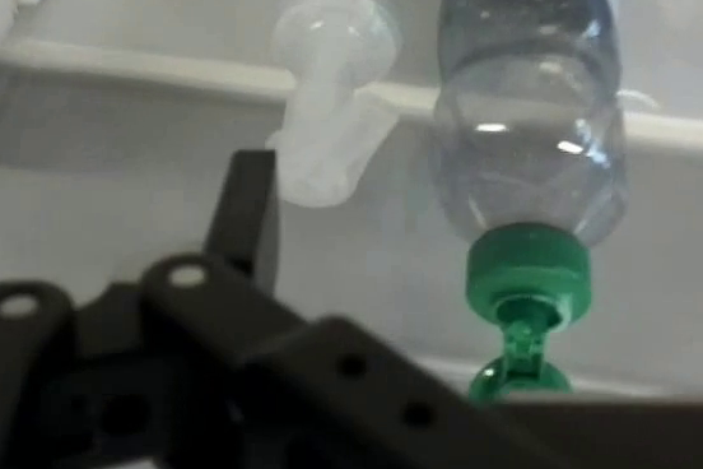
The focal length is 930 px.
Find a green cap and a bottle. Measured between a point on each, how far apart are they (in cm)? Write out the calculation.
Green cap: pixel (530, 259), depth ≈ 22.1 cm
Bottle: pixel (530, 115), depth ≈ 23.5 cm
Gap across the image ≈ 3.4 cm
Depth gap = 23.5 − 22.1 = 1.4 cm
Straight-line distance = √(gap across the image² + depth gap²) = √(3.4² + 1.4²) = 3.7 cm
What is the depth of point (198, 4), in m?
0.371
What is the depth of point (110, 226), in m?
0.314
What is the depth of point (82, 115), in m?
0.341
